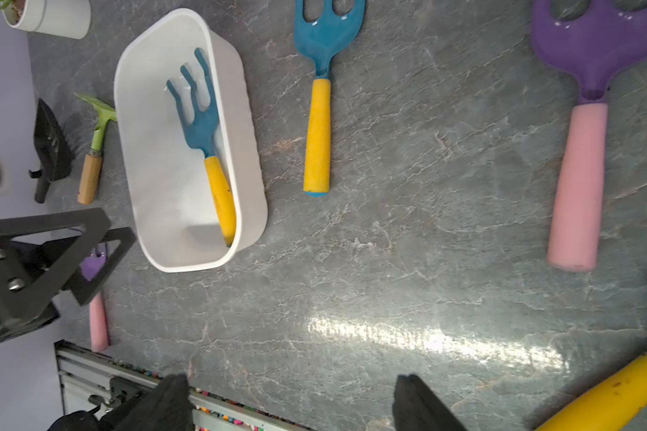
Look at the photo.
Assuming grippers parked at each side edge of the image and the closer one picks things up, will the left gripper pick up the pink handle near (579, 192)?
no
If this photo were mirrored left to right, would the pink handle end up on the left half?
yes
